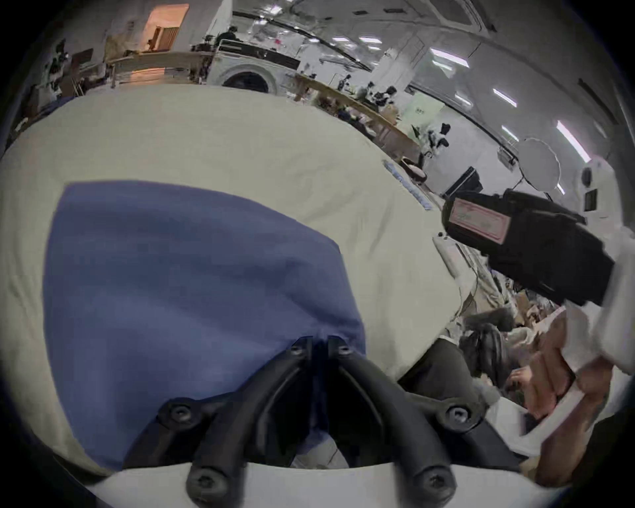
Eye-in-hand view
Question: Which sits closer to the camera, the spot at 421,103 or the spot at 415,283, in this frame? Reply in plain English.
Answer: Closer: the spot at 415,283

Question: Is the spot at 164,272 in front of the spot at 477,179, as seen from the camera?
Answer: yes

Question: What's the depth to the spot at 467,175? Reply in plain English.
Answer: 3.423 m.

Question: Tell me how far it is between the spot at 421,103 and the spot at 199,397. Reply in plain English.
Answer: 5.839 m or so.

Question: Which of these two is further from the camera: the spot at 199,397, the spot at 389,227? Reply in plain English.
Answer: I'd go with the spot at 389,227.

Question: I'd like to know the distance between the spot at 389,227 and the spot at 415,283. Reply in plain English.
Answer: Close to 0.112 m.

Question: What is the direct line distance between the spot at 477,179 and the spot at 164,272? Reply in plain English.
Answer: 5.497 m

